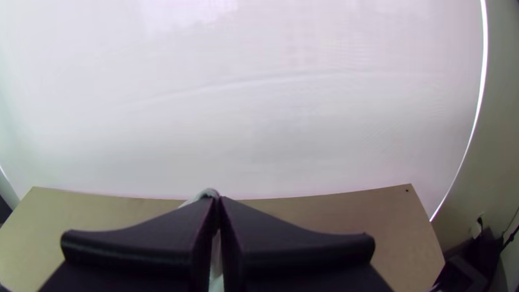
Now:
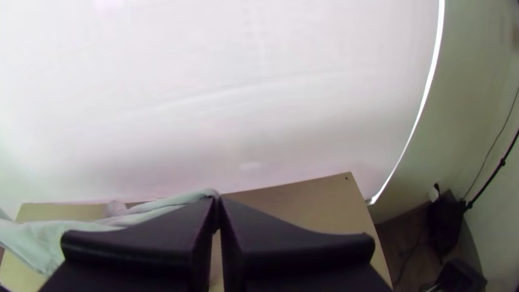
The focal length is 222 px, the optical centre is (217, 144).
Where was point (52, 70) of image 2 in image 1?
[82, 27]
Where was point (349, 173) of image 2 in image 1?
[409, 185]
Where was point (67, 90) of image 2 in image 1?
[92, 50]
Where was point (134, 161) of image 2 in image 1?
[155, 145]
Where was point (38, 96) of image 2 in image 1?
[62, 57]
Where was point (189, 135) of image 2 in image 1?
[224, 115]
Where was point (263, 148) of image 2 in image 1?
[312, 143]
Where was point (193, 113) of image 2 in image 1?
[231, 86]
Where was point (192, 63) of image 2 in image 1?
[234, 22]
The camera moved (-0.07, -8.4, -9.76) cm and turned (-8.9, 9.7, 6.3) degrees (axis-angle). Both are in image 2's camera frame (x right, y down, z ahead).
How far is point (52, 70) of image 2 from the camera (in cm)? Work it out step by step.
Match in image 1: (82, 27)
Lens distortion: too large to triangulate
Estimated depth: about 32.8 cm
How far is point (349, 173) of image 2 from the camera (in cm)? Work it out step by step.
Match in image 1: (409, 185)
Lens distortion: too large to triangulate
Estimated depth: about 48.9 cm
